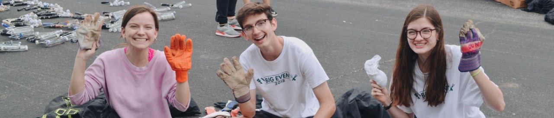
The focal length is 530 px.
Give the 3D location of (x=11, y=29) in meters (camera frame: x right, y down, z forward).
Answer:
(-3.43, -0.38, 6.84)

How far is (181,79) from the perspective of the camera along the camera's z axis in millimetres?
2980

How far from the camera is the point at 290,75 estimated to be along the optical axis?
324cm

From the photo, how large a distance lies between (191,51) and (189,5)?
5.80 meters

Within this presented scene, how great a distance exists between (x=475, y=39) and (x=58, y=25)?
619 centimetres

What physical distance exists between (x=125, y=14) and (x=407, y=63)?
5.56ft

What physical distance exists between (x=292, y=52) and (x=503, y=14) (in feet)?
17.9

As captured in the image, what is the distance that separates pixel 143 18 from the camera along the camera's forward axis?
3.14 meters

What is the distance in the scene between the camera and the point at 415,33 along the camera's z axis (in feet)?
9.57

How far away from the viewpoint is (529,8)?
7.66 metres

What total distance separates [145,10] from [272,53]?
80cm

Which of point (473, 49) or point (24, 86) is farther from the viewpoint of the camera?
point (24, 86)

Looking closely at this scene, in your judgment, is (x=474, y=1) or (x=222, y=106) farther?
(x=474, y=1)

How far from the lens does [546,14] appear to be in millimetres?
7109

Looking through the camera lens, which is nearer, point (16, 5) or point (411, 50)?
point (411, 50)

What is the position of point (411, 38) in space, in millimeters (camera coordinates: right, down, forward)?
(744, -111, 2934)

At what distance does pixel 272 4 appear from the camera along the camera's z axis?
8.62 meters

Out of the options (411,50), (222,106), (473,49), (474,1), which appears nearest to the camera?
(473,49)

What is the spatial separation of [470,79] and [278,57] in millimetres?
1100

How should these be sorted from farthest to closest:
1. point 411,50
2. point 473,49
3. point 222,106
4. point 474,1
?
point 474,1
point 222,106
point 411,50
point 473,49

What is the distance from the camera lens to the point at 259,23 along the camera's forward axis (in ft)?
10.3

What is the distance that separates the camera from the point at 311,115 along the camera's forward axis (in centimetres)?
334

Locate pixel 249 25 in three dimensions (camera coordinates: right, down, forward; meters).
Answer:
(-0.16, -0.20, 3.14)
